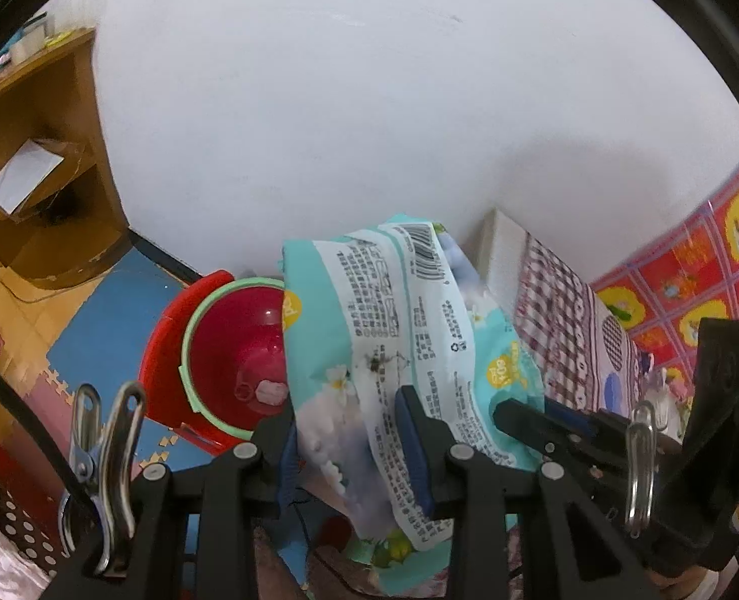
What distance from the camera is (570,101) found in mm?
208

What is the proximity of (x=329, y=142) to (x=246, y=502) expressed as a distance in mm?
396

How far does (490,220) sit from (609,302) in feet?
0.748

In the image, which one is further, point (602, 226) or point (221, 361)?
point (221, 361)

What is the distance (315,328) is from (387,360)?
30mm

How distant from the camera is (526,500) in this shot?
0.207 feet

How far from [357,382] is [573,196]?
33.6 centimetres

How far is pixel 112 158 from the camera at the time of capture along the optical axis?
523mm

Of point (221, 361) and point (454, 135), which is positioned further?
point (221, 361)

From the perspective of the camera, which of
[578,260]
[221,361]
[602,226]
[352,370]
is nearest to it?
[352,370]

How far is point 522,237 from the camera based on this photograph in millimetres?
320

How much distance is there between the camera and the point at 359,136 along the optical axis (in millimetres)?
342

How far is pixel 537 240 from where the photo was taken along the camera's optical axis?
349 millimetres

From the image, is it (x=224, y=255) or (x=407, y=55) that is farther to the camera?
(x=224, y=255)

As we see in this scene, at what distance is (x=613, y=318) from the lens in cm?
34.1

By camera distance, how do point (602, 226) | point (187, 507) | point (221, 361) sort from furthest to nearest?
point (221, 361), point (602, 226), point (187, 507)

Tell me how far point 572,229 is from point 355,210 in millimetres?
301

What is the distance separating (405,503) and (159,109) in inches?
25.06

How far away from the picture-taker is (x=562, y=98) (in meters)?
0.211

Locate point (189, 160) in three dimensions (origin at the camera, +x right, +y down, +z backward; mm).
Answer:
(-333, -267, -465)

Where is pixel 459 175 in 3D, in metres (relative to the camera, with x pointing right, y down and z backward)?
(0.108, -0.148, -0.334)

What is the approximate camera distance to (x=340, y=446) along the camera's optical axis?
0.094 metres

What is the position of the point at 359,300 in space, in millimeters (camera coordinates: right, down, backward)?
(-4, 0, -118)
